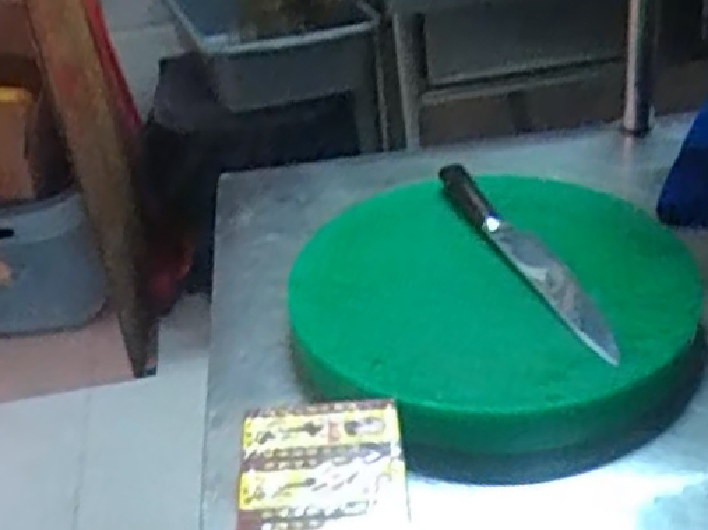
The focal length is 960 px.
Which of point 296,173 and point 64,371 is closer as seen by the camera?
point 296,173

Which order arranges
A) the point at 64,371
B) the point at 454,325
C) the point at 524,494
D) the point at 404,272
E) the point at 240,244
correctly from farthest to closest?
1. the point at 64,371
2. the point at 240,244
3. the point at 404,272
4. the point at 454,325
5. the point at 524,494

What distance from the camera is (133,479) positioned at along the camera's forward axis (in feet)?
6.04

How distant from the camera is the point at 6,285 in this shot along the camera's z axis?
2.04 meters

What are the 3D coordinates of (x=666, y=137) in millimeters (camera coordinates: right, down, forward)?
(387, -158, 1194)

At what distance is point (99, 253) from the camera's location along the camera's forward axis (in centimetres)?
194.6

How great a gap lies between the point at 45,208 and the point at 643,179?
3.957 ft

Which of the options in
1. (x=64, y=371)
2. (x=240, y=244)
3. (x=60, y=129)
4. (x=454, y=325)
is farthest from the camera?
(x=64, y=371)

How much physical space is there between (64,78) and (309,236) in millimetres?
1056

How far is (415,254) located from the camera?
37.60 inches

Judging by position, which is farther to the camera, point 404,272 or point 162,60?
point 162,60

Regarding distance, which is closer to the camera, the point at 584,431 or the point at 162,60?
the point at 584,431

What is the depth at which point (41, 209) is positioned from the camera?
1.92 m

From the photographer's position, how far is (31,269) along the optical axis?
200.1 centimetres

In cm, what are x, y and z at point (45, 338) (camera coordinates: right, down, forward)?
(-68.4, 16.3, 211.5)

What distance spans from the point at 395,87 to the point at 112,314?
75.9cm

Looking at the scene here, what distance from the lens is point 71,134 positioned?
1892 millimetres

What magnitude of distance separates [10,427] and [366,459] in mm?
1507

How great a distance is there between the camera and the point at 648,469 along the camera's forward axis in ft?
2.46

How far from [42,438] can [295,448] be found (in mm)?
1399

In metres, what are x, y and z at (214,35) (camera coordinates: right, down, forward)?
(-0.271, -0.445, 1.854)

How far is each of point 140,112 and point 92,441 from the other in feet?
2.28

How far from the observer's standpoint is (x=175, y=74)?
193.8 cm
